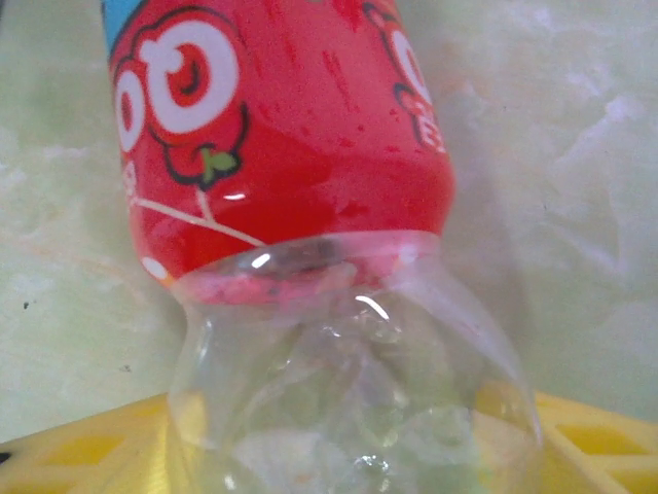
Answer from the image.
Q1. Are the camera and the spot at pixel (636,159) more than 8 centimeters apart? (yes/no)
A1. yes

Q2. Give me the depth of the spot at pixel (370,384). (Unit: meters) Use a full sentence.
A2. Relative to the camera, the spot at pixel (370,384) sits at a depth of 0.068 meters.

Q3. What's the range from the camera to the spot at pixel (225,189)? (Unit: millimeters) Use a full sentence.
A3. Measured from the camera, the spot at pixel (225,189) is 65 millimeters away.

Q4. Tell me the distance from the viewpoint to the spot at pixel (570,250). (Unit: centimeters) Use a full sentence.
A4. The distance from the camera to the spot at pixel (570,250) is 10.3 centimeters.

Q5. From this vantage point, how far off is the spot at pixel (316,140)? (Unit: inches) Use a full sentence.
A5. The camera is separated from the spot at pixel (316,140) by 2.6 inches.

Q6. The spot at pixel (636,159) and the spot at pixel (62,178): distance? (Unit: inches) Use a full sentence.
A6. The vector from the spot at pixel (636,159) to the spot at pixel (62,178) has a length of 6.6 inches.

